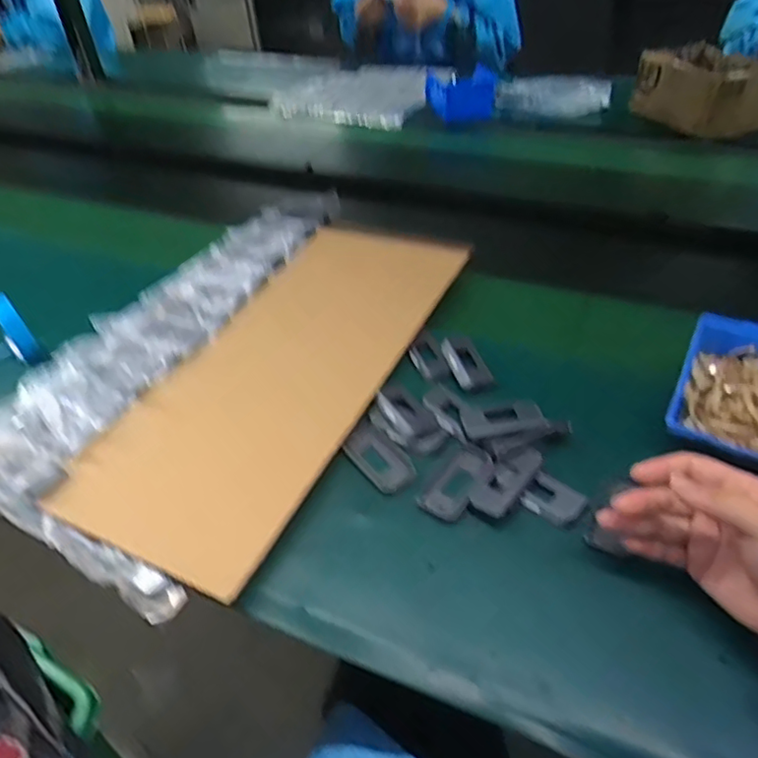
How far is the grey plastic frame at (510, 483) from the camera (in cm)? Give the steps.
Opposite edges: (536, 449), (479, 513)
Actual size ≈ 7.3 cm
Apparent size = √((536 − 479)² + (513 − 449)²) = 86 px
Focal length ≈ 580 px
Distance = focal length × actual size ÷ apparent size = 580 × 7.3 ÷ 86 = 49.2 cm
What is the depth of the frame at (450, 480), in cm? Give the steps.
Opposite edges: (484, 451), (432, 516)
Actual size ≈ 7.1 cm
Apparent size = √((484 − 432)² + (516 − 451)²) = 83 px
Distance = focal length × actual size ÷ apparent size = 580 × 7.1 ÷ 83 = 49.6 cm
